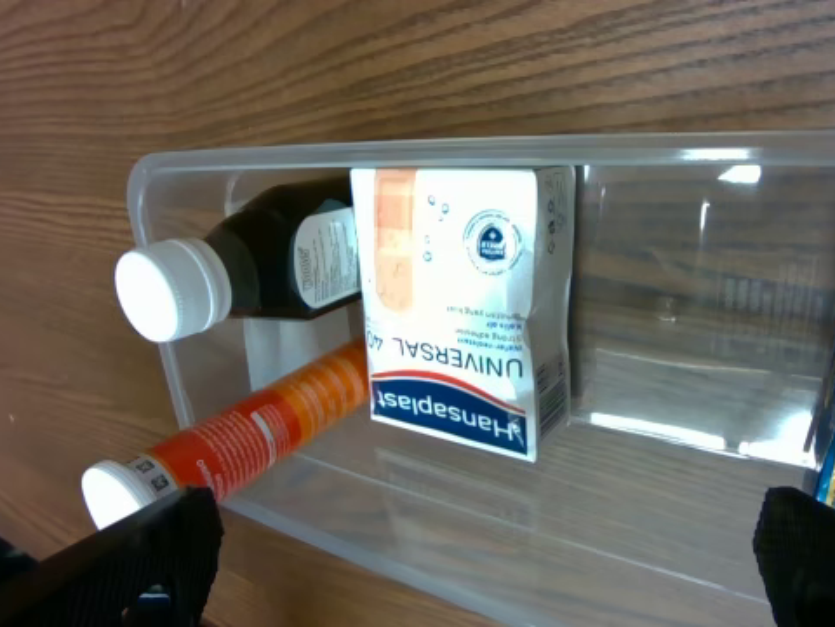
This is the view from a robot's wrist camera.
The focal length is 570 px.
Operator: If this photo were flipped horizontally, which side would the white cap at x=169, y=272 be on, left or right?
Robot: Right
Operator: To centre the white cap at x=169, y=272, which direction would be productive to pan, right or left?
Robot: Left
